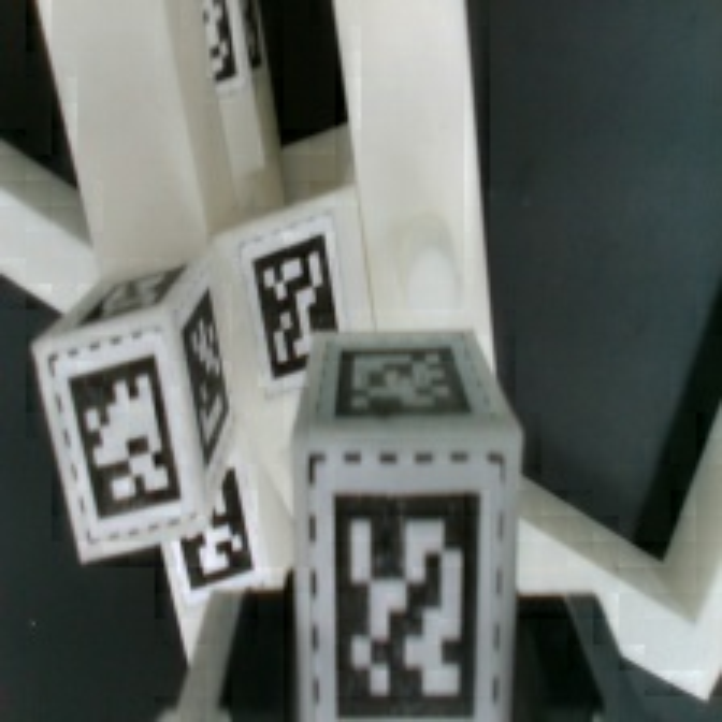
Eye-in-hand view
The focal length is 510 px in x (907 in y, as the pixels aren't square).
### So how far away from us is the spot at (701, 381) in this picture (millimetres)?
I'd estimate 241 mm.

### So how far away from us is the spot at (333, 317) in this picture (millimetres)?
I'd estimate 139 mm.

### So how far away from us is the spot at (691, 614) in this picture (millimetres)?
I'd estimate 237 mm.

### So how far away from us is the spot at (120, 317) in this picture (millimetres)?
I'd estimate 111 mm.

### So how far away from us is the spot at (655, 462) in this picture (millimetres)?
I'd estimate 249 mm.

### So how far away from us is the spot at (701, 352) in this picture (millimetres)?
I'd estimate 239 mm.

